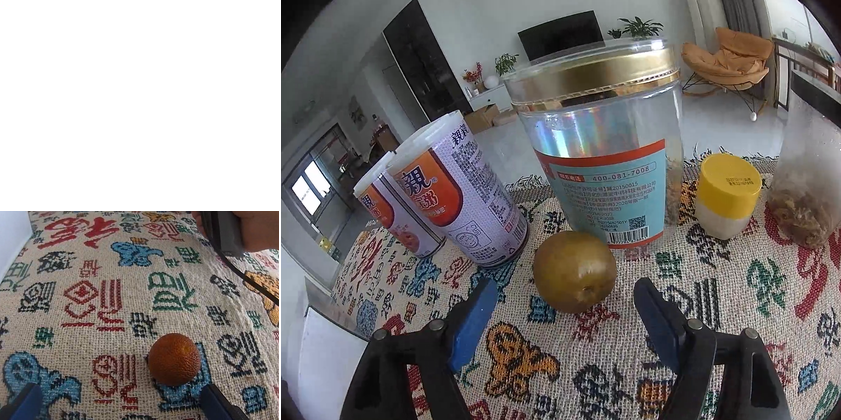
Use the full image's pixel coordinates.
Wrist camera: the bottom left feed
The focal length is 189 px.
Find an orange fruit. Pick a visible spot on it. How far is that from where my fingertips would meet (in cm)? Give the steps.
Where the fingertips would meet: at (119, 381), depth ≈ 13.1 cm
Orange fruit: at (174, 359), depth ≈ 9.7 cm
Ahead = object depth - fingertip depth = 9.7 - 13.1 = -3.4 cm
Right of the fingertips ≈ 2.9 cm
Down from the fingertips ≈ -2.0 cm
Straight-line distance = √(ahead² + right² + down²) = √((-3.4)² + 2.9² + (-2.0)²) = 4.9 cm
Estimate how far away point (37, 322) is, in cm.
14.5
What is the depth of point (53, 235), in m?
0.24
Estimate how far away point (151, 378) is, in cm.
11.8
